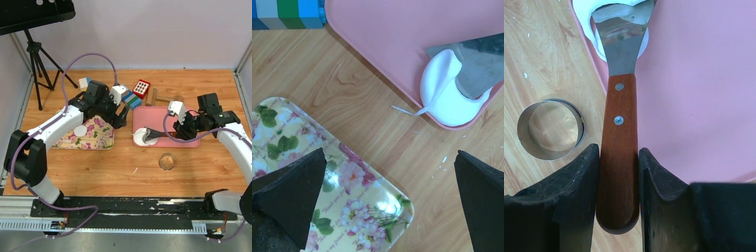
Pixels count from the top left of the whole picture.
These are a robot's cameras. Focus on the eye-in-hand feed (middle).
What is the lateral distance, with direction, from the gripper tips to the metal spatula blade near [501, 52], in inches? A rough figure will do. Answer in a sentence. For the fingers to line up with the metal spatula blade near [501, 52], the hand should shift 4 inches to the right.
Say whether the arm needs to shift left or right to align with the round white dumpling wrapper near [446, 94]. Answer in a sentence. The side of the gripper that the round white dumpling wrapper near [446, 94] is on is the right.
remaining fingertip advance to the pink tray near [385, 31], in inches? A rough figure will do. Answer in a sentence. The pink tray near [385, 31] lies ahead of the gripper tips, along the gripper axis, by 7 inches.
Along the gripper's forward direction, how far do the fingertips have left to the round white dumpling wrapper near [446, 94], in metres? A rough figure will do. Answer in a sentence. The gripper's remaining advance to be level with the round white dumpling wrapper near [446, 94] is 0.11 metres.
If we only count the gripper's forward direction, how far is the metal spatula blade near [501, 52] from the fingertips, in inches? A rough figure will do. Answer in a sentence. The forward distance from the fingertips along the gripper's pointing direction to the metal spatula blade near [501, 52] is 4 inches.
